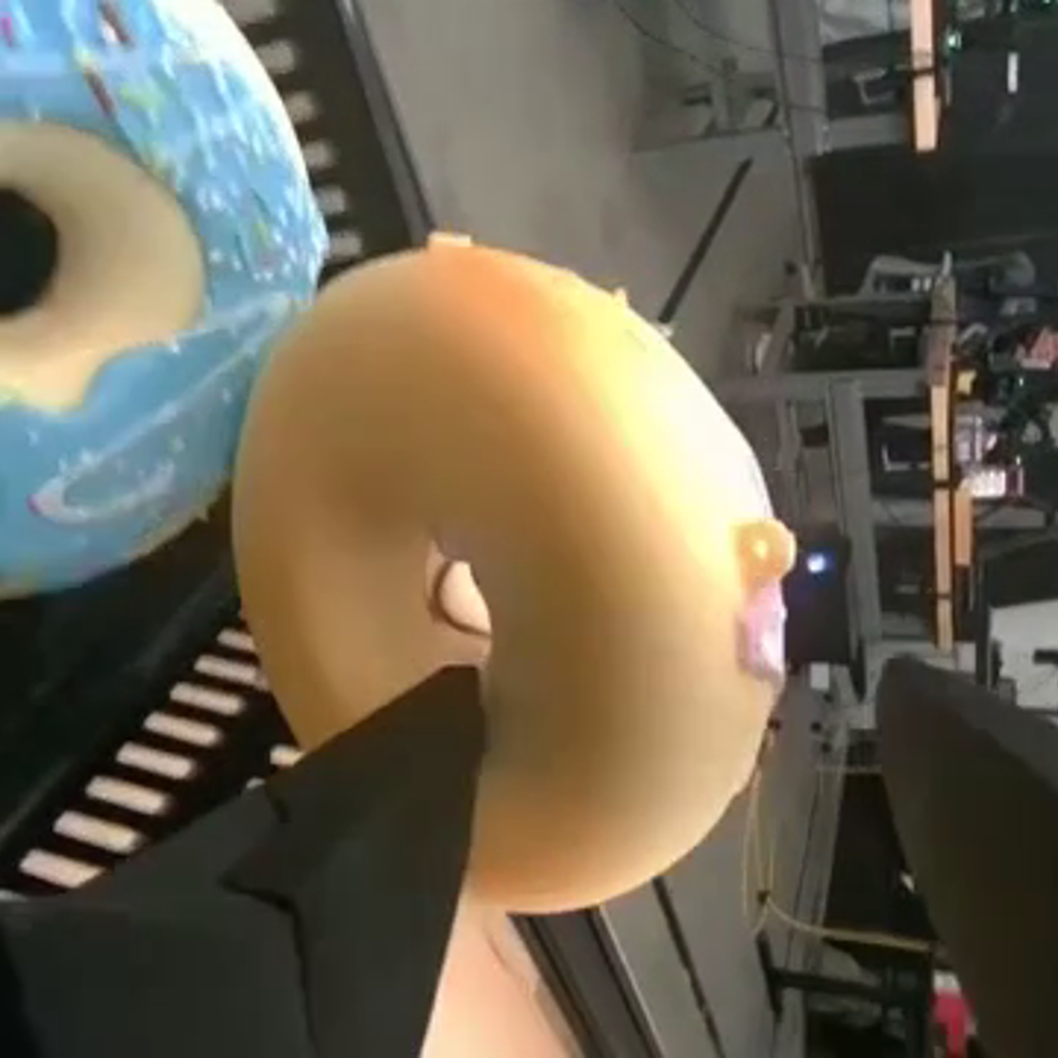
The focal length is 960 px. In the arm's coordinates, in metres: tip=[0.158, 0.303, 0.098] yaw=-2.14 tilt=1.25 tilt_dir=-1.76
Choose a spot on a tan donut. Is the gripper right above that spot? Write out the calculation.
Tan donut: pixel (512, 574)
Where the gripper would land: (34, 666)
Gap right in the picture ≈ -0.015 m, after correcting for the viewing angle (in raw pixels, the point is right of the landing spot)
Gap up in the picture ≈ 0.016 m
Picture right, in the arm's axes = (cos(yaw), sin(yaw)) = (cos(-2.14), sin(-2.14)) = (-0.539, -0.842)
Picture up, in the arm's axes = (-sin(yaw), cos(yaw)) = (0.842, -0.539)
Move = gap right · picture right + gap up · picture up = -0.015 · (-0.539, -0.842) + 0.016 · (0.842, -0.539) = (0.022, 0.004) m
Target = tip + move = (0.158, 0.303) + (0.022, 0.004) = (0.180, 0.307) m
Length of the move = √(0.022² + 0.004²) = 0.022 m
Lined up (within 0.02 m)? 0.022 ≥ 0.02, so no
